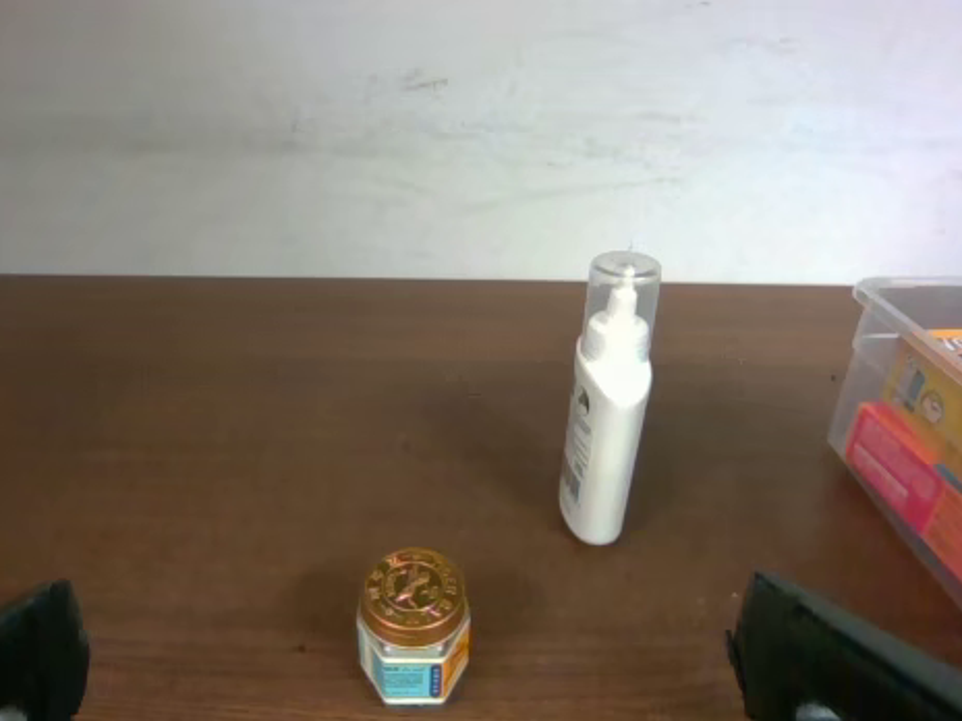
[request] one word, left or right: which side of the white squeeze bottle is the small gold-lidded jar on in the picture? Answer in JSON.
[reply] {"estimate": "left"}
[request] If the white squeeze bottle were slid to the small gold-lidded jar, which way would it move in the image, down or up? Answer in JSON.
[reply] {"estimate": "down"}
[request] Would the gripper's fingertips be short of the small gold-lidded jar after a 20 cm push forward? Answer in JSON.
[reply] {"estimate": false}
